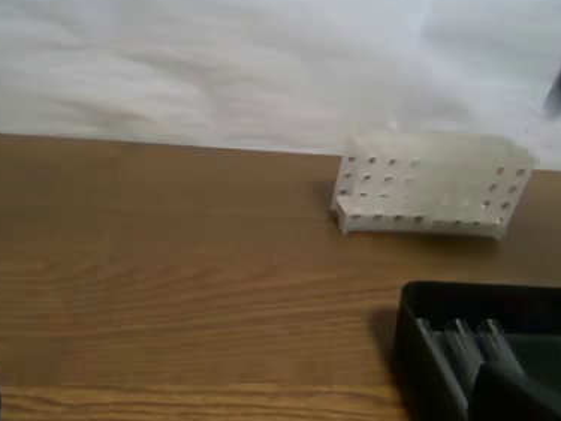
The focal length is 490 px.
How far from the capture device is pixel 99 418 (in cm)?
26.8

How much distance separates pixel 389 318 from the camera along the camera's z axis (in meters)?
0.390

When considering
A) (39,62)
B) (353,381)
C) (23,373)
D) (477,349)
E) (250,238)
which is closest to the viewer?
(23,373)

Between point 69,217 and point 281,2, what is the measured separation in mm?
341

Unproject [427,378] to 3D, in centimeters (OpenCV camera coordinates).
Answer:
(9.0, 10.4, 31.0)

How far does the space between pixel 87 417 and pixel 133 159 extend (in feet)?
1.162

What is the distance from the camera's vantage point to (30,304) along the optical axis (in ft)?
1.096

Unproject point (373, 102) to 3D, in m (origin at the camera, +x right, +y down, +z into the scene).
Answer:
(0.118, -0.140, 0.642)

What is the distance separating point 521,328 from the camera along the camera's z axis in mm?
393

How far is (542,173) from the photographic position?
2.382ft

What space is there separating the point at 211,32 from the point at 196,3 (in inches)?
1.39

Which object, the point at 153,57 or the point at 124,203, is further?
the point at 153,57

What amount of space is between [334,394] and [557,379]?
0.169 meters

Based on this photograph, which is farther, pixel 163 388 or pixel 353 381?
pixel 353 381

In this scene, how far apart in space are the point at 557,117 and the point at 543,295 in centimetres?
41.4

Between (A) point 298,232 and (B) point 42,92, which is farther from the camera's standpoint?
(B) point 42,92

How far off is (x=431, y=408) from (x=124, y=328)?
20.6 cm

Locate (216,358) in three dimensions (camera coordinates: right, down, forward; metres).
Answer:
(-0.044, 0.099, 0.322)

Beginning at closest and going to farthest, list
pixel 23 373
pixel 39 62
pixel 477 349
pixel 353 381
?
1. pixel 23 373
2. pixel 353 381
3. pixel 477 349
4. pixel 39 62

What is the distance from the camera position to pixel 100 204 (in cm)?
46.6

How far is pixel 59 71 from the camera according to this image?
0.555 meters

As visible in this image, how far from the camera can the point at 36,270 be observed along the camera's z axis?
14.47 inches

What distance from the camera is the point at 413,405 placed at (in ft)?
1.046
